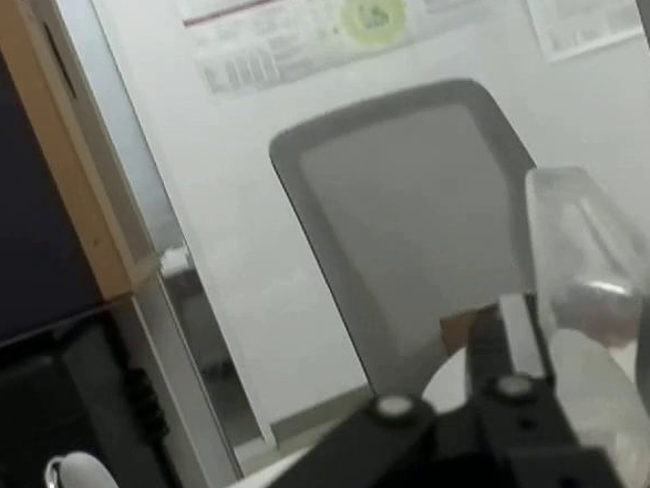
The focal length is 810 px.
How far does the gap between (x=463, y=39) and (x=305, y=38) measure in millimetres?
416

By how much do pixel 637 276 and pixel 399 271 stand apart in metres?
1.042

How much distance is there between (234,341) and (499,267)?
1.102 meters

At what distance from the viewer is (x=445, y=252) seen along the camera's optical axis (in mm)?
1216

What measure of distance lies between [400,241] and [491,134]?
244mm

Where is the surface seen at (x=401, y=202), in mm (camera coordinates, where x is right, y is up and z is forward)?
(115, 62, 1214)

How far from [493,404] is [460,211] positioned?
113.1 centimetres

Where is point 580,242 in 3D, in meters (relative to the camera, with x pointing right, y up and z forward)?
(0.054, 0.000, 0.165)

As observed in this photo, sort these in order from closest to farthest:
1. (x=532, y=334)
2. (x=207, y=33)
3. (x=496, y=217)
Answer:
(x=532, y=334)
(x=496, y=217)
(x=207, y=33)

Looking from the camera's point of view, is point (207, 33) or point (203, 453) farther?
point (207, 33)

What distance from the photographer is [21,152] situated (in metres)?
0.977

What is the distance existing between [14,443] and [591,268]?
38.94 inches

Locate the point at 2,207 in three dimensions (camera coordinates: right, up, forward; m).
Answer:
(-0.360, 0.040, 0.982)

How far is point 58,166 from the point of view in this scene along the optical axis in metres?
0.978

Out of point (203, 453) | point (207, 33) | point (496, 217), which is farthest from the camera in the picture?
point (207, 33)

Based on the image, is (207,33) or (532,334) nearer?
(532,334)

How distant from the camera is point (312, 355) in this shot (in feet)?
7.310

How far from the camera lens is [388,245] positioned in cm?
119.6

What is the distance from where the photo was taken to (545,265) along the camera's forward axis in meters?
0.164

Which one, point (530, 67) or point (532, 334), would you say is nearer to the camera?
point (532, 334)

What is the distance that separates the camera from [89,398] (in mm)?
1064

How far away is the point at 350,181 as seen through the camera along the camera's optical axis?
3.932ft

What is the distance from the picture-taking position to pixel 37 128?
3.184ft
